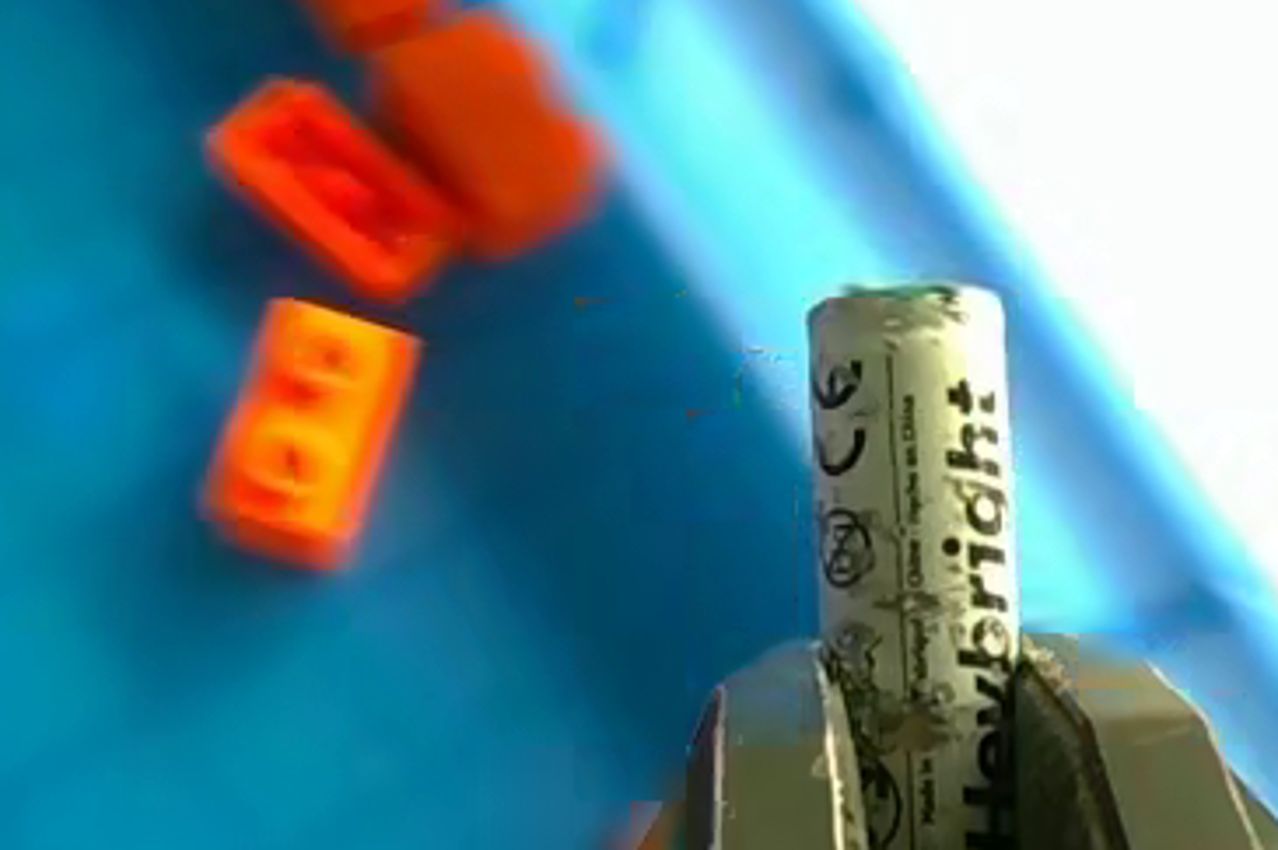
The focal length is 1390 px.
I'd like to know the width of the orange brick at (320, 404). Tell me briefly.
Approximately 0.8 in.
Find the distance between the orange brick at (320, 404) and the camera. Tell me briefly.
Approximately 7.2 in.
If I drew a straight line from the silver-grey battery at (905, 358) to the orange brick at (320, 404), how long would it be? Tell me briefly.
~4.4 in
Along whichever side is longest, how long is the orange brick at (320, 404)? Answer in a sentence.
It measures roughly 1.3 in.
